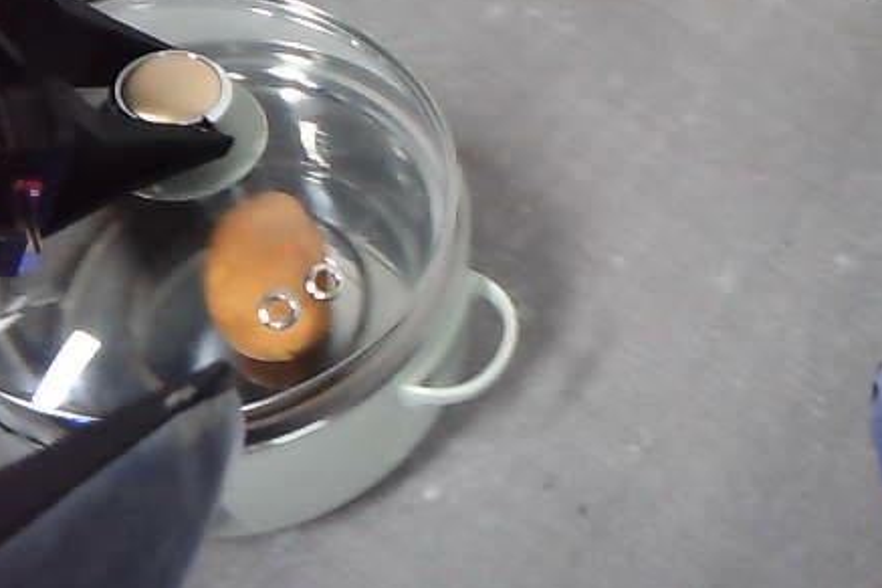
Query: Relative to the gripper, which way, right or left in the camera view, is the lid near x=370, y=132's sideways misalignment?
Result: left
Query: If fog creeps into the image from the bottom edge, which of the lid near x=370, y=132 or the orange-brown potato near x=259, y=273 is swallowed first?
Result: the orange-brown potato
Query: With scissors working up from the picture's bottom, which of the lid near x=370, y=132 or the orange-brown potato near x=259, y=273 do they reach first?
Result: the orange-brown potato
